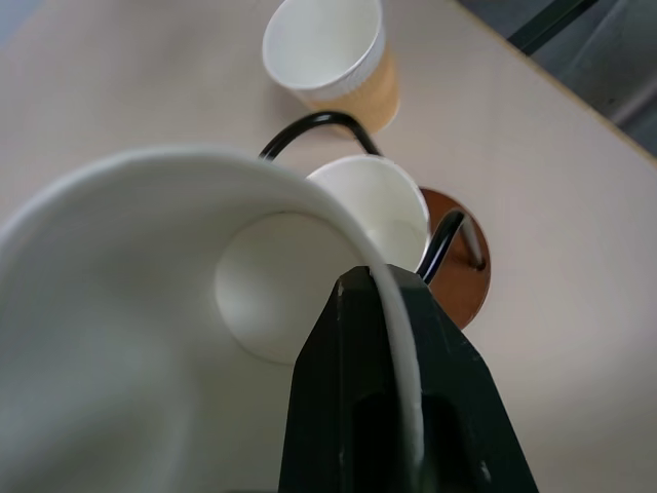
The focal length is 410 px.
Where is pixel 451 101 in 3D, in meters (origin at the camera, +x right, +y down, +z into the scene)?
(0.086, -0.103, 0.283)

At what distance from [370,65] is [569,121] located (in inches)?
5.24

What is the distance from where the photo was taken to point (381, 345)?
0.06 meters

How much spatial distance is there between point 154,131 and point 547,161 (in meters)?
0.33

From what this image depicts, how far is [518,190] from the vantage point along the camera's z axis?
0.25m

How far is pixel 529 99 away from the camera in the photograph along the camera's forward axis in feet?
0.87

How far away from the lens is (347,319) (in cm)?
6.7

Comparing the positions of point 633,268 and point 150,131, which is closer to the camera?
point 633,268

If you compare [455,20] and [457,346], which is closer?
[457,346]

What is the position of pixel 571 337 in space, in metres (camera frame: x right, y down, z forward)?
(0.138, 0.051, 0.228)

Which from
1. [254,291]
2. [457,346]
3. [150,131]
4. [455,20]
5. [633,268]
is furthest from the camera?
[150,131]

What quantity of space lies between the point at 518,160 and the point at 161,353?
9.32 inches

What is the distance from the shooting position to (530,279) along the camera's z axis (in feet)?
0.79

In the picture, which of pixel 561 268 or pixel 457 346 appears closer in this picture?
pixel 457 346

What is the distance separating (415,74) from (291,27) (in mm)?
99

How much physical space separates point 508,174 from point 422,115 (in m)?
0.07

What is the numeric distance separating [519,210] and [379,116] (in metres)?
0.11

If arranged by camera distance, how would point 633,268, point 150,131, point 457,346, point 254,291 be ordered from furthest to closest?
1. point 150,131
2. point 633,268
3. point 254,291
4. point 457,346

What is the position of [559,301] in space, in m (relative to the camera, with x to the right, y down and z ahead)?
(0.134, 0.031, 0.233)

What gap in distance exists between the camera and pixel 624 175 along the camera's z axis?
237 mm

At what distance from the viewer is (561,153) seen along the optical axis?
9.89 inches

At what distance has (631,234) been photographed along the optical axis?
228mm

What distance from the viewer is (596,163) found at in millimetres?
243
